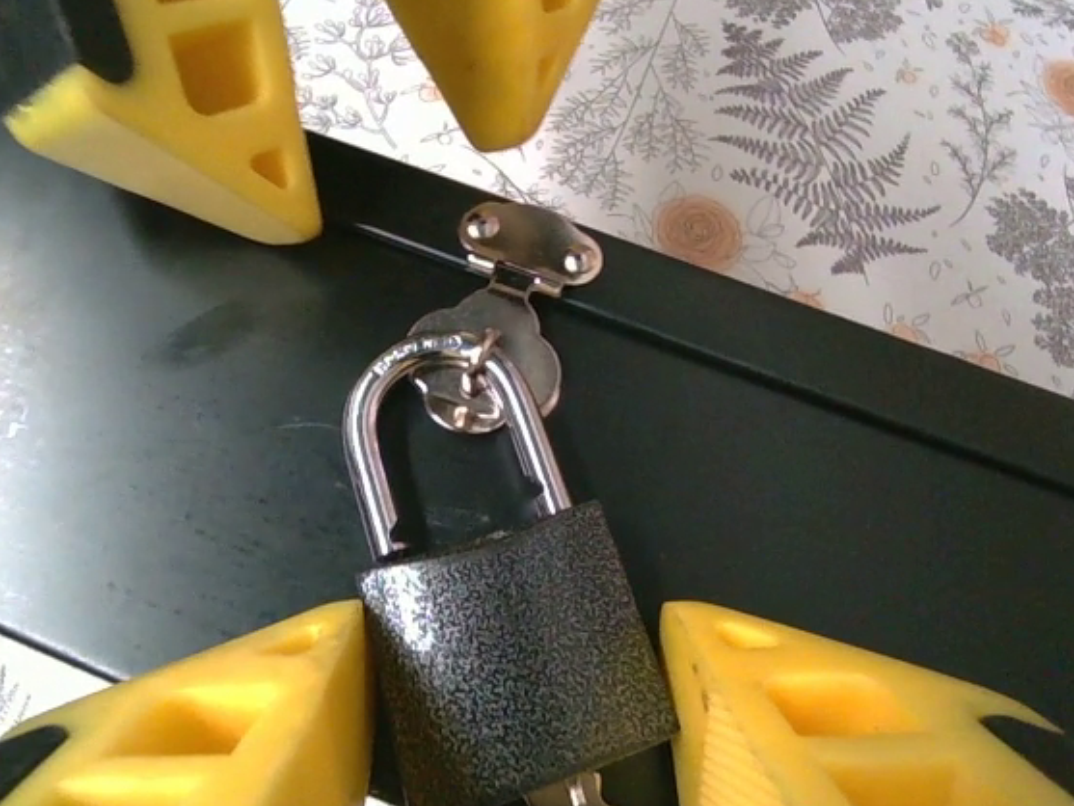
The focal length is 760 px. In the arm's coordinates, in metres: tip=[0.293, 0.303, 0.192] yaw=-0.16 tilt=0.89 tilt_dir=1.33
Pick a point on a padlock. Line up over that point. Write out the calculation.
Padlock: pixel (513, 662)
Spot straight below the gripper: (518, 639)
Error right in the picture ~ -0.001 m
Error up in the picture ~ -0.003 m
Picture right, in the arm's axes = (cos(yaw), sin(yaw)) = (cos(-0.16), sin(-0.16)) = (0.987, -0.159)
Picture up, in the arm's axes = (-sin(yaw), cos(yaw)) = (0.159, 0.987)
Move = error right * picture right + error up * picture up = -0.001 * (0.987, -0.159) + (-0.003) * (0.159, 0.987) = (-0.001, -0.003) m
Goal = tip + move = (0.293, 0.303) + (-0.001, -0.003) = (0.292, 0.300) m
Distance to move = sqrt((-0.001)**2 + (-0.003)**2) = 0.003 m
Lined up already (within 0.02 m)? 0.003 < 0.02, so yes
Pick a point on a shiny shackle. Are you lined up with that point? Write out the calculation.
Shiny shackle: pixel (365, 440)
Spot straight below the gripper: (518, 639)
Error right in the picture ~ -0.019 m
Error up in the picture ~ 0.024 m
Picture right, in the arm's axes = (cos(yaw), sin(yaw)) = (cos(-0.16), sin(-0.16)) = (0.987, -0.159)
Picture up, in the arm's axes = (-sin(yaw), cos(yaw)) = (0.159, 0.987)
Move = error right * picture right + error up * picture up = -0.019 * (0.987, -0.159) + 0.024 * (0.159, 0.987) = (-0.015, 0.027) m
Goal = tip + move = (0.293, 0.303) + (-0.015, 0.027) = (0.278, 0.330) m
Distance to move = sqrt((-0.015)**2 + 0.027**2) = 0.031 m
Lined up (within 0.02 m)? 0.031 >= 0.02, so no
